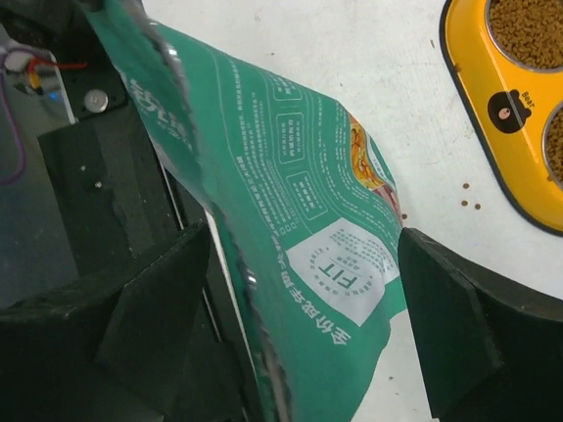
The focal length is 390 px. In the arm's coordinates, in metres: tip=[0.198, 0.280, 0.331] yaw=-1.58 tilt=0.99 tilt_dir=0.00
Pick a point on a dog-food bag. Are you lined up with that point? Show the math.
Dog-food bag: at (295, 182)
Where the gripper would land if lowered straight down: (306, 233)
Error right in the image: about -0.007 m
Error up in the image: about 0.031 m
Image right, in the arm's axes = (cos(yaw), sin(yaw)) = (cos(-1.58), sin(-1.58)) = (-0.009, -1.000)
Image up, in the arm's axes = (-sin(yaw), cos(yaw)) = (1.000, -0.009)
Move = error right * image right + error up * image up = -0.007 * (-0.009, -1.000) + 0.031 * (1.000, -0.009) = (0.031, 0.007) m
New position = tip + move = (0.198, 0.280) + (0.031, 0.007) = (0.229, 0.287) m
Length of the move = sqrt(0.031^2 + 0.007^2) = 0.032 m
Lined up (within 0.02 m)? 0.032 >= 0.02, so no
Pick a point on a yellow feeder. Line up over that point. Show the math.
Yellow feeder: at (512, 99)
Where the gripper would land if lowered straight down: (306, 233)
Error right in the image: about 0.238 m
Error up in the image: about 0.157 m
Image right, in the arm's axes = (cos(yaw), sin(yaw)) = (cos(-1.58), sin(-1.58)) = (-0.009, -1.000)
Image up, in the arm's axes = (-sin(yaw), cos(yaw)) = (1.000, -0.009)
Move = error right * image right + error up * image up = 0.238 * (-0.009, -1.000) + 0.157 * (1.000, -0.009) = (0.155, -0.239) m
New position = tip + move = (0.198, 0.280) + (0.155, -0.239) = (0.353, 0.041) m
Length of the move = sqrt(0.155^2 + (-0.239)^2) = 0.285 m
Lined up to begin with (within 0.02 m)? 0.285 >= 0.02, so no
